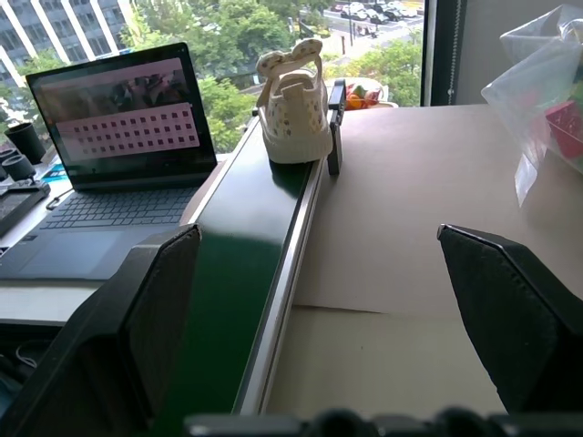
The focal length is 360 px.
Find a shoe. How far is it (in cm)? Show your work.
Location: (292, 104)
Edge pixels: (287, 53), (298, 162)
Span in pixels = √((298 - 287)² + (162 - 53)²) = 110 px
Real span ≈ 10.2 cm
Depth = focal length · real span / span in pixels = 360 · 10.2 / 110 = 33.4 cm
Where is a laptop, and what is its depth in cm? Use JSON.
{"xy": [124, 118], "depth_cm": 61.5}
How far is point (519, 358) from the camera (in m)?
0.070
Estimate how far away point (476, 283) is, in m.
0.085
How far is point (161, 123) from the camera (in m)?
0.606
